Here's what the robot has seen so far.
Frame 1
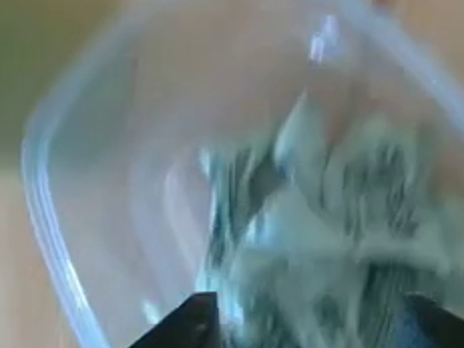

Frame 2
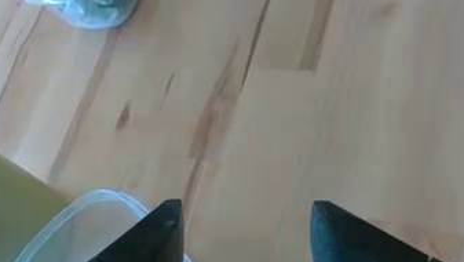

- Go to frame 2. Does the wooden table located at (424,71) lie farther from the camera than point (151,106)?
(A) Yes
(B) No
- (B)
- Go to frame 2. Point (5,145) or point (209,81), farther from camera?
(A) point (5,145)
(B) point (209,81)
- (A)
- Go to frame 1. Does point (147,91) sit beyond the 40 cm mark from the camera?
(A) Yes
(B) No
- (B)
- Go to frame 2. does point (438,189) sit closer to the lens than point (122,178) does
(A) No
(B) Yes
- (B)
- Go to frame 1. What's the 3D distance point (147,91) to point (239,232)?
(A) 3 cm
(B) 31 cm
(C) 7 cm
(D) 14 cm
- (C)
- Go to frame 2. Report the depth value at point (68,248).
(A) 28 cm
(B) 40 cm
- (A)
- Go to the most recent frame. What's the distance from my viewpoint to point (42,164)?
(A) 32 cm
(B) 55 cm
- (A)
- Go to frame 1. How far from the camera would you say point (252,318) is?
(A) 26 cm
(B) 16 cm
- (B)
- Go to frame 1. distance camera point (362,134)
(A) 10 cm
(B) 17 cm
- (B)
